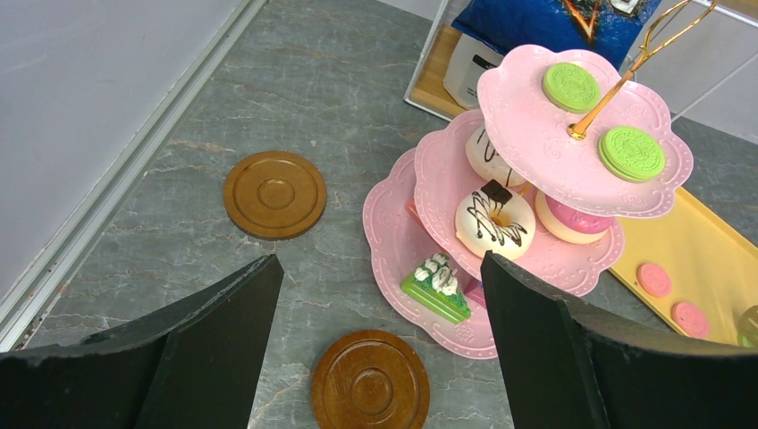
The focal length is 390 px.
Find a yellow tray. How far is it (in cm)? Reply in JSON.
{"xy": [706, 256], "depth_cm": 53.0}
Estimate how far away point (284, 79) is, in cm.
51.6
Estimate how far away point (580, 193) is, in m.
0.25
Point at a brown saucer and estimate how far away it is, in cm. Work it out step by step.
Location: (369, 388)
Opposite edges: (313, 379), (427, 379)
Span in pixels = 427 - 313 = 114 px
Actual span ~ 10.7 cm
Depth = focal length * actual span / span in pixels = 390 * 10.7 / 114 = 36.6 cm
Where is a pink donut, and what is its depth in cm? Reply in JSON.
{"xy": [580, 228], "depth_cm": 33.2}
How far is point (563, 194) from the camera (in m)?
0.25
